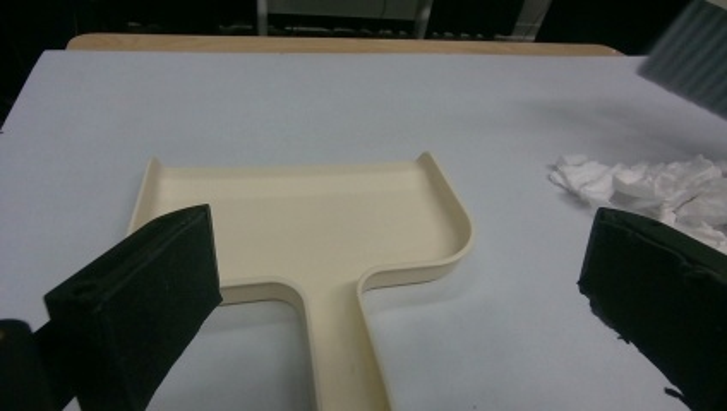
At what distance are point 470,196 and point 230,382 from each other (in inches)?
7.23

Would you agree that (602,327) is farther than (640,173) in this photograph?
No

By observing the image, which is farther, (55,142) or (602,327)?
(55,142)

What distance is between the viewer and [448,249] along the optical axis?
0.214 m

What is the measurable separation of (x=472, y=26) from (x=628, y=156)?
229.0 cm

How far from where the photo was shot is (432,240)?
0.219 metres

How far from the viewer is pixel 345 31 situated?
6.656 ft

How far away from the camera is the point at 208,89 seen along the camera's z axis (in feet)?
1.018

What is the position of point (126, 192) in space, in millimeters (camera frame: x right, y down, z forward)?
(-138, -8, 215)

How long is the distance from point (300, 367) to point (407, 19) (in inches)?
74.55

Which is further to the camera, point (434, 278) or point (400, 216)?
point (400, 216)

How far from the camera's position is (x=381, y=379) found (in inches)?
5.91

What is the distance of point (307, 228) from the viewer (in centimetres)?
21.3

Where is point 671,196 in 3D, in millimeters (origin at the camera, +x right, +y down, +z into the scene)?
(209, -7, 251)

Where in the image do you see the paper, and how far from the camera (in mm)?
(652, 189), 256 mm

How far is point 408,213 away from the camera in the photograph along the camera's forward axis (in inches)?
9.16

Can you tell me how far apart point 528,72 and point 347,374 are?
42.6 cm

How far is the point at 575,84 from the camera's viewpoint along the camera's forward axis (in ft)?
1.449
